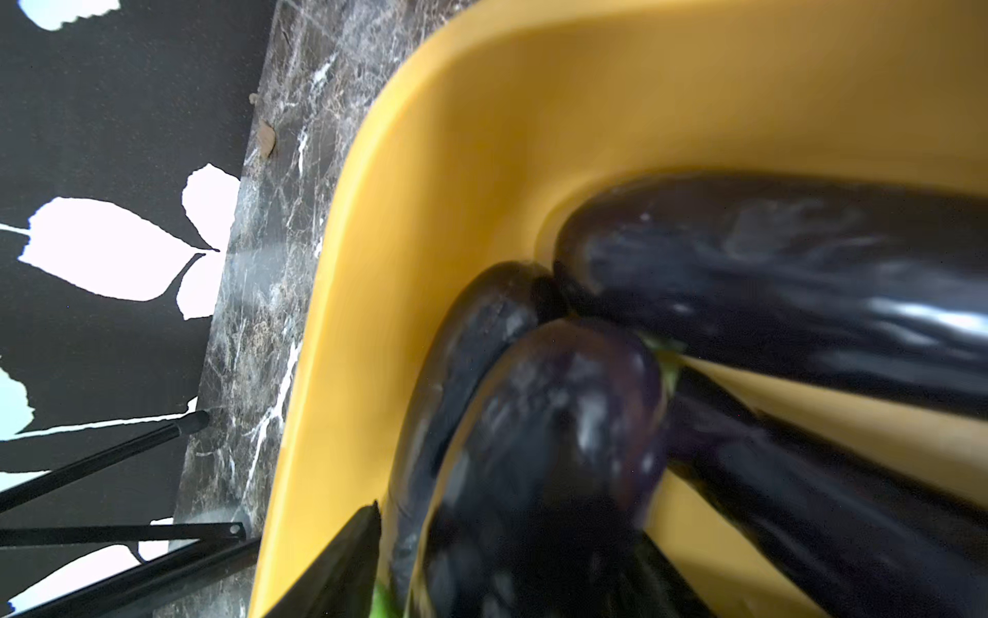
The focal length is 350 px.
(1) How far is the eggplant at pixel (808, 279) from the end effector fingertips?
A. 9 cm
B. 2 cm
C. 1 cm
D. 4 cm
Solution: A
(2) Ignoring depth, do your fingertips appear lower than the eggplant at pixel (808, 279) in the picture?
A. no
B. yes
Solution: B
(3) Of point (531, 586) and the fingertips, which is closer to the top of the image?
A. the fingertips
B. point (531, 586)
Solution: A
